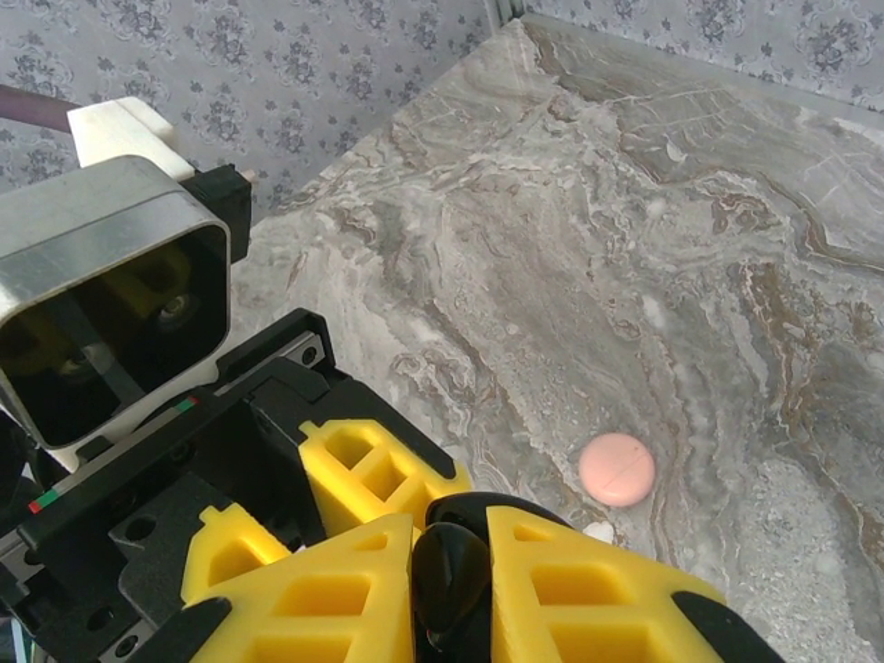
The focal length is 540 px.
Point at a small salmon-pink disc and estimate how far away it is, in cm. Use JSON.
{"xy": [616, 468], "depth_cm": 35.6}
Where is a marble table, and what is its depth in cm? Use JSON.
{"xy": [663, 207], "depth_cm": 48.1}
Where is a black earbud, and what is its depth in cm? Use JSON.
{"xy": [456, 580], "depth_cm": 8.2}
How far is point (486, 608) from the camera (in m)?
0.083
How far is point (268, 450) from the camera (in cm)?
14.2
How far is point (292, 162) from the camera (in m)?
0.711
